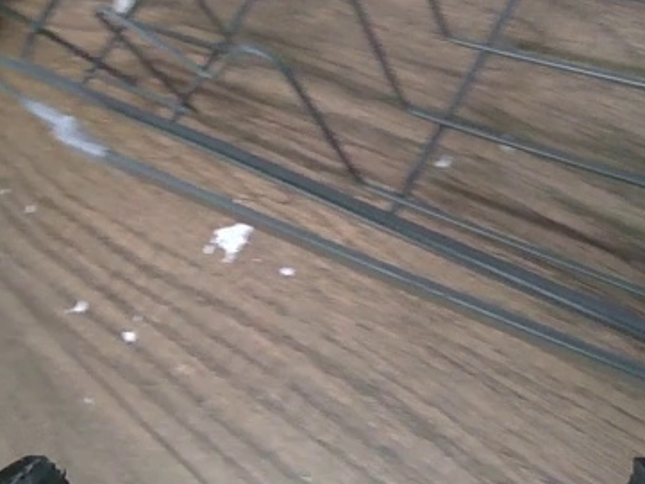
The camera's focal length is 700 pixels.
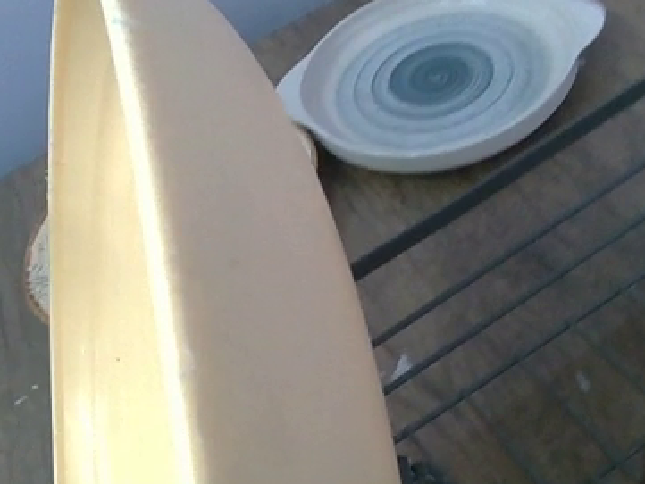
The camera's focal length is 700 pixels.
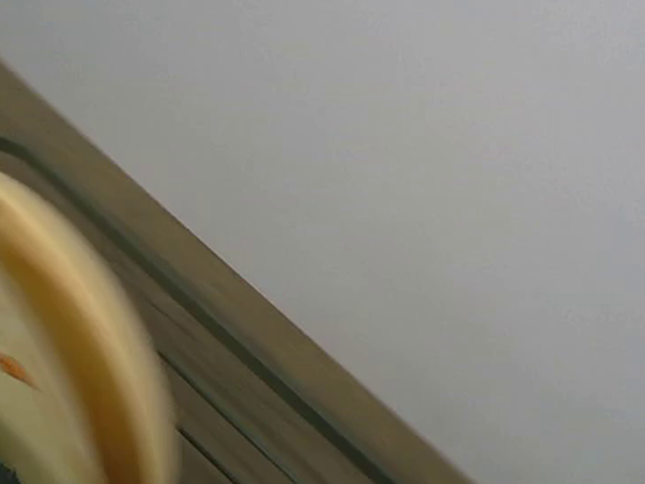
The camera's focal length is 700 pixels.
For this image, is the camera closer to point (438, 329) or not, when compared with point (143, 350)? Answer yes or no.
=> No.
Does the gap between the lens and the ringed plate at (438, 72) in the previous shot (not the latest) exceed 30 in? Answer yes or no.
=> No.
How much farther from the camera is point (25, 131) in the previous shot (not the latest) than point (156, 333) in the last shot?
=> 5.7 in.
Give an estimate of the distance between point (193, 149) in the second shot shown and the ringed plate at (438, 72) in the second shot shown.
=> Approximately 17.2 in.
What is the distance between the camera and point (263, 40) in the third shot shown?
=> Approximately 20.0 in.
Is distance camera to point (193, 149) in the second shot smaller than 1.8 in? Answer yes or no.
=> No.
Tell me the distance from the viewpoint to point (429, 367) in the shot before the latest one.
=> Approximately 13.8 in.
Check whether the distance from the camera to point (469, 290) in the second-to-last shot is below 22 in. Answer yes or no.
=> Yes.
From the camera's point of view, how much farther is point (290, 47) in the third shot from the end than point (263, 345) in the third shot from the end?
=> Approximately 1.9 in.
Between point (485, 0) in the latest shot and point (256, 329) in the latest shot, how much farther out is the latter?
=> Approximately 4.9 in.
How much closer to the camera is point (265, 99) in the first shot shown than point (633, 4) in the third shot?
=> 3.0 in.
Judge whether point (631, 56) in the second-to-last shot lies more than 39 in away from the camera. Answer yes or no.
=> No.
